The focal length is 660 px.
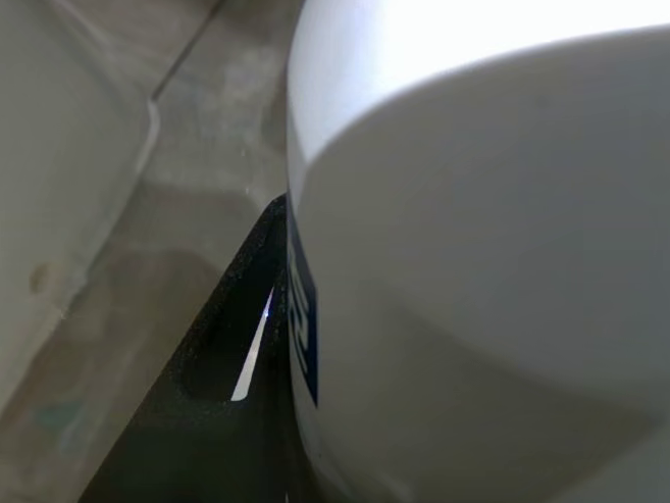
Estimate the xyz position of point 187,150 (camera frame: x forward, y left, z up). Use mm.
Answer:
(424, 91, 64)

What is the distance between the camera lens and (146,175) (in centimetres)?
41.8

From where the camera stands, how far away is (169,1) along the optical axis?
463mm

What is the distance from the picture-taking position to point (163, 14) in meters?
0.459

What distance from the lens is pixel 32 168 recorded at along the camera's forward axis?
32.1 cm

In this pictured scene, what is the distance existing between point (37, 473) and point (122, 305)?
0.097 m

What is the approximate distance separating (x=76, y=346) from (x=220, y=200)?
11.7cm

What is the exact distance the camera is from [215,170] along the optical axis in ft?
1.376

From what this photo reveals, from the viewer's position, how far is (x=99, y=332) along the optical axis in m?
0.379

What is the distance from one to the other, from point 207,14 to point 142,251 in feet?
0.584

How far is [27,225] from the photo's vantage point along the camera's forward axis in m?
0.330

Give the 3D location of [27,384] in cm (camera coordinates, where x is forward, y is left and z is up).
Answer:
(36.5, 16.3, -7.1)

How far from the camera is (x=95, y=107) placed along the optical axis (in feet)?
1.149

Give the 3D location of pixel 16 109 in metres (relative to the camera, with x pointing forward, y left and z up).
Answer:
(0.297, 0.138, 0.062)

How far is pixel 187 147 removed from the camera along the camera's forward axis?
16.74 inches
